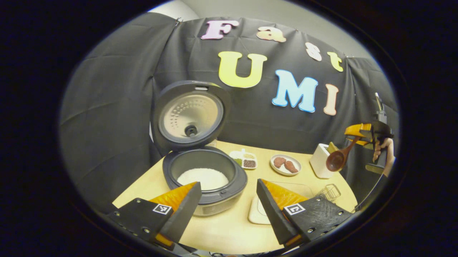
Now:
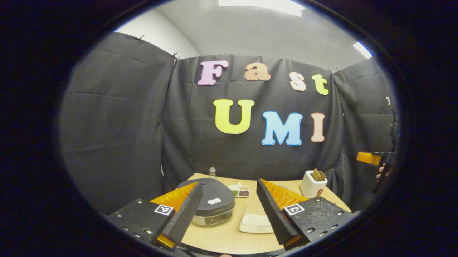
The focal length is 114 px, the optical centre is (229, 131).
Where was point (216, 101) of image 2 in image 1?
[222, 53]
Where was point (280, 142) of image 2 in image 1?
[293, 105]
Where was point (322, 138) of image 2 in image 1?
[334, 112]
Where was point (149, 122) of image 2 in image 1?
[140, 77]
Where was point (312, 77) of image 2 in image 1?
[328, 53]
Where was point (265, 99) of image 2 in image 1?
[279, 58]
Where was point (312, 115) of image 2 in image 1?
[327, 85]
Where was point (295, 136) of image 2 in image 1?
[309, 102]
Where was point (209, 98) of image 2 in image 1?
[214, 51]
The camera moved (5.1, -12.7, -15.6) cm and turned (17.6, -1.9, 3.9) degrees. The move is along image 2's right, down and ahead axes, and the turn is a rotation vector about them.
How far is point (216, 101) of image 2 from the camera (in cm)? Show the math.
In image 1: (222, 53)
Lens distortion: too large to triangulate
Depth ≈ 98.0 cm
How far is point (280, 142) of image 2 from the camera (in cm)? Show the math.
In image 1: (293, 105)
Lens distortion: too large to triangulate
Depth ≈ 92.3 cm
